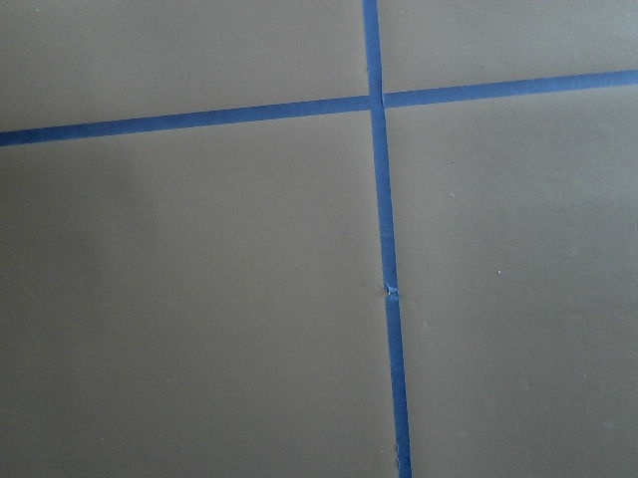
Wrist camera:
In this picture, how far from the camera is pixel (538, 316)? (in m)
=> roughly 0.331m
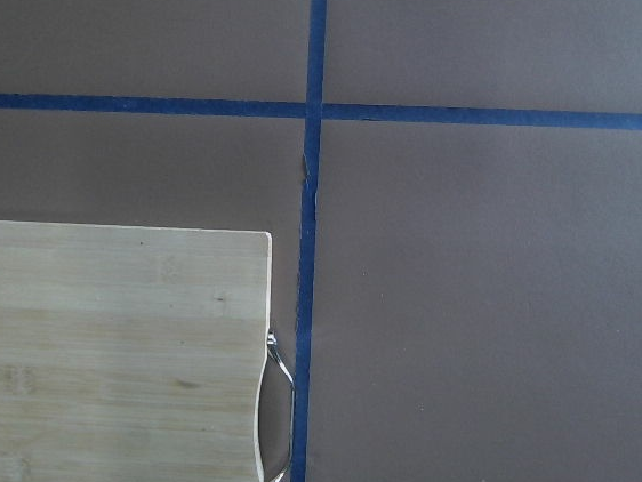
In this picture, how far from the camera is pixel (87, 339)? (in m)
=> roughly 0.339m
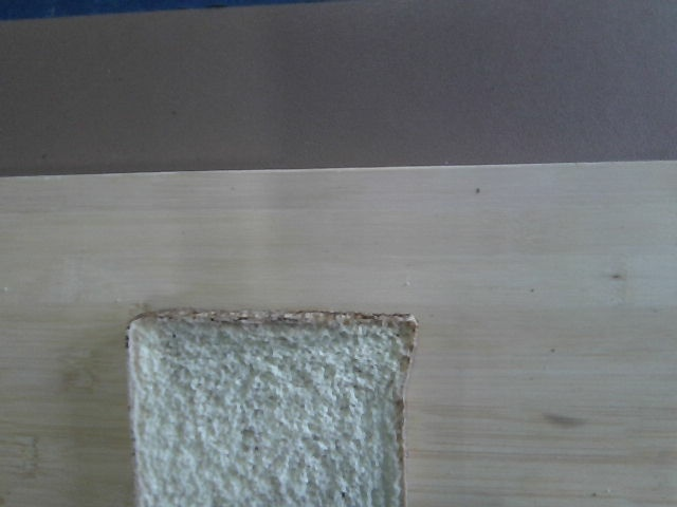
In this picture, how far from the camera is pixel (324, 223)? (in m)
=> roughly 0.199m
